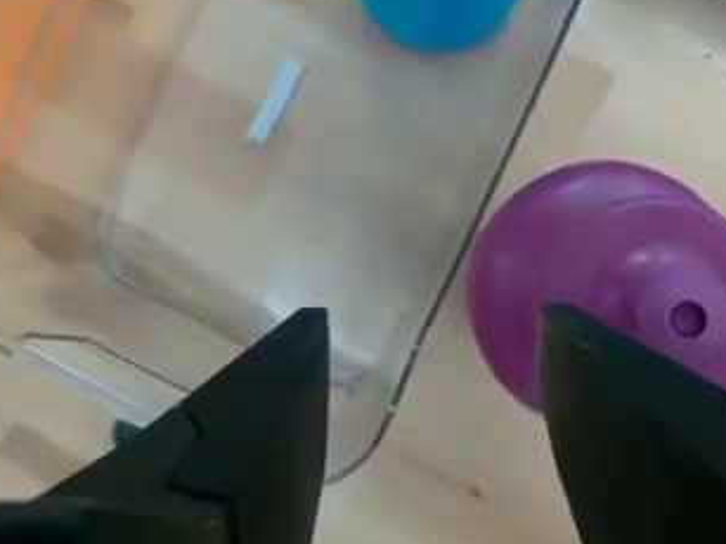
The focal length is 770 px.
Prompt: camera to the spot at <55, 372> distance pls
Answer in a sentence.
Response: I'd estimate 0.357 metres.

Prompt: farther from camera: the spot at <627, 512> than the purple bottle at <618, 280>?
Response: nope

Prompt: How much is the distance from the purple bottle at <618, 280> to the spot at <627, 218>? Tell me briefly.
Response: Roughly 0.016 metres in a straight line.

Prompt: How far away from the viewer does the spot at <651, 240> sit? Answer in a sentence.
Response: It's roughly 0.149 metres from the lens.

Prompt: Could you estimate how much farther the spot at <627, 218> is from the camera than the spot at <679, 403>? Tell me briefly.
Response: Around 0.080 metres deeper.

